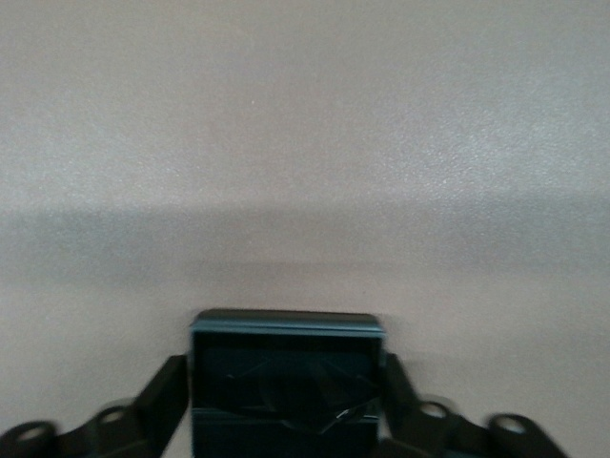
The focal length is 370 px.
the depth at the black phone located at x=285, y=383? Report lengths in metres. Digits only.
0.136

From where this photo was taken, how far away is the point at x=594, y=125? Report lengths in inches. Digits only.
5.5

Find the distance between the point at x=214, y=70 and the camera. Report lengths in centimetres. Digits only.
14.3

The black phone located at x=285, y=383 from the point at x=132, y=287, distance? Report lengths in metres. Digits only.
0.073

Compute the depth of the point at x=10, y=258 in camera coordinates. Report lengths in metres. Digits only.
0.151

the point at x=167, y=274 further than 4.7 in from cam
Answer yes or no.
yes

